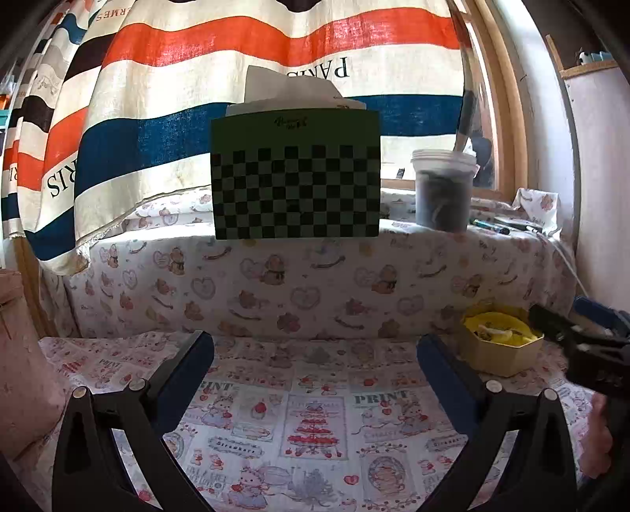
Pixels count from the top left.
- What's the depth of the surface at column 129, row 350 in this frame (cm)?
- It's about 25.5 cm away.
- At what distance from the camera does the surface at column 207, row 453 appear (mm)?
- Depth: 130 mm.
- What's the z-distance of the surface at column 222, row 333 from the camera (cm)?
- Close to 30.0 cm.
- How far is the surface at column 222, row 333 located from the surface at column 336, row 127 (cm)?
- Roughly 28.2 cm.
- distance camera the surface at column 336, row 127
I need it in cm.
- It's about 20.1 cm away.
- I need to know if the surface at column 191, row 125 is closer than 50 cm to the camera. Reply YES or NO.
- YES
